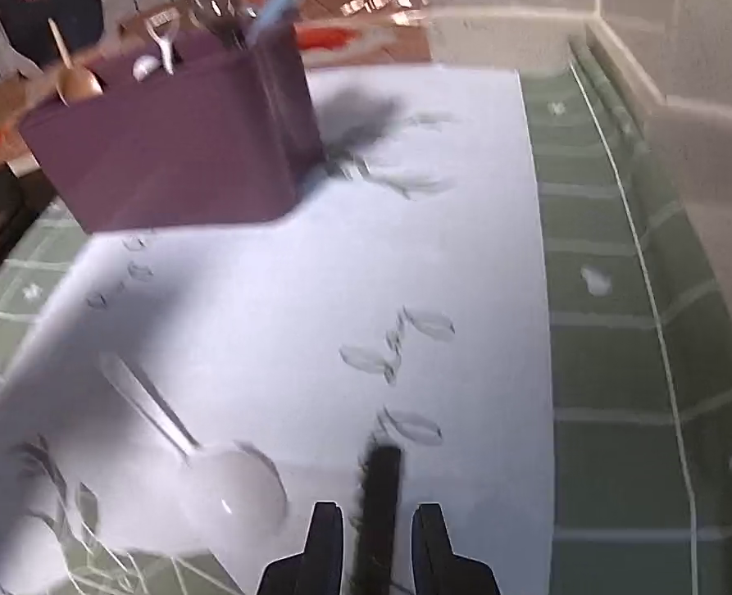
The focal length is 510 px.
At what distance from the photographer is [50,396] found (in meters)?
0.227

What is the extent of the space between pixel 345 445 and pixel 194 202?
18.3 cm

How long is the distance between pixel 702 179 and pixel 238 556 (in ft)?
0.993

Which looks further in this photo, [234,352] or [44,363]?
[44,363]

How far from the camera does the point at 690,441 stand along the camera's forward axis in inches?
5.86

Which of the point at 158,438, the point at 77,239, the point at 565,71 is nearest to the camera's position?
the point at 158,438

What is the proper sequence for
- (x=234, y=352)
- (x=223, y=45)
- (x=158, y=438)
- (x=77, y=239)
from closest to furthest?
(x=158, y=438)
(x=234, y=352)
(x=223, y=45)
(x=77, y=239)

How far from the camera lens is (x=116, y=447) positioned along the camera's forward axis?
0.196 metres

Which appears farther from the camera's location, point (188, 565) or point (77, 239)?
point (77, 239)

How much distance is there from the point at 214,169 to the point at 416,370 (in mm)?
160

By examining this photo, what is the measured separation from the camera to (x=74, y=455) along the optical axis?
197mm

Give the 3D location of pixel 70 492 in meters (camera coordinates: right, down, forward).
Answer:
(-0.132, 0.080, 0.183)

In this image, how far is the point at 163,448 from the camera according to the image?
0.191 metres

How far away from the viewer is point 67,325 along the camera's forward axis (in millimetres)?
266

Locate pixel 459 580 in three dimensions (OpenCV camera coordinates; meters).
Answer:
(0.018, 0.053, 0.083)

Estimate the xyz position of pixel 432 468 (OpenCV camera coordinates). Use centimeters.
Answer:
(2.3, 5.8, 16.6)

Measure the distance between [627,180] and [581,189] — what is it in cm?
2.8

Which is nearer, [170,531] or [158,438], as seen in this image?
[170,531]

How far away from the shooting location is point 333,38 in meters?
0.426

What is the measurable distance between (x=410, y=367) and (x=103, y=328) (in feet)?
0.573

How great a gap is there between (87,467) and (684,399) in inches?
9.86

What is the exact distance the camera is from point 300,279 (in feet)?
0.816

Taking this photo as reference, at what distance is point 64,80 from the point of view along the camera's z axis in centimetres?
29.7
